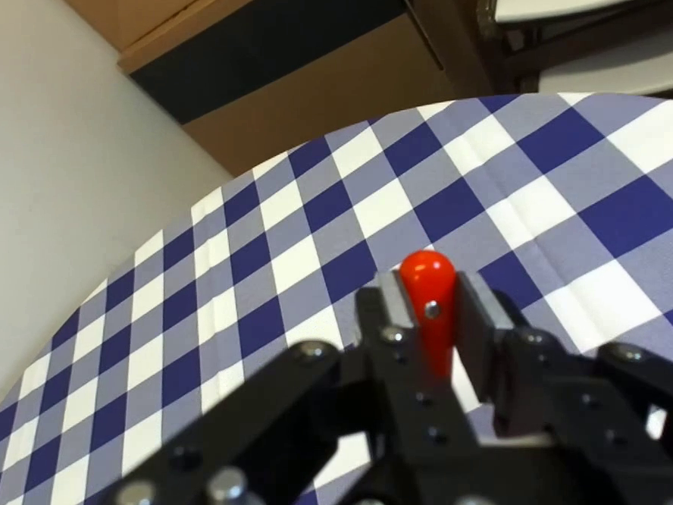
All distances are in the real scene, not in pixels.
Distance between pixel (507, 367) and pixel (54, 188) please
Approximately 91.9cm.
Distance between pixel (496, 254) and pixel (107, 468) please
Approximately 35.4cm.
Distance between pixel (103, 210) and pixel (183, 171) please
Approximately 24.1cm.
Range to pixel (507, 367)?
Approximately 12.3cm.
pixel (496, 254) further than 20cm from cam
Yes.
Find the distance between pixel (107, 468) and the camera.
Approximately 45.5cm.
